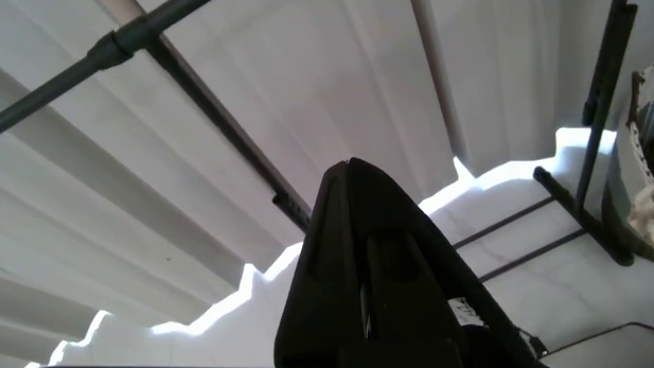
**Question:** What's the range from the camera to the surface at <485, 275>? Measure in centimeters.
**Answer:** 115.9 cm

**Question:** Judging from the image, how far is the surface at <485, 275> from the surface at <448, 151>? Measure in centimeters.
**Answer:** 43.6 cm

**Question:** The surface at <527, 91> to the surface at <532, 332>, how far? Measure in centimeters.
**Answer:** 72.4 cm

**Question:** Camera distance of the surface at <567, 117>? Measure in centimeters.
**Answer:** 122.2 cm

**Question:** The surface at <532, 332> is how far from the camera? Measure in centimeters.
**Answer:** 102.5 cm

**Question:** camera to the surface at <308, 194> distance pls
Measure in centimeters.
**Answer:** 118.2 cm

**Question:** What's the 3D distance the surface at <567, 117> to the surface at <443, 132>? Measure in centimeters.
**Answer:** 47.1 cm

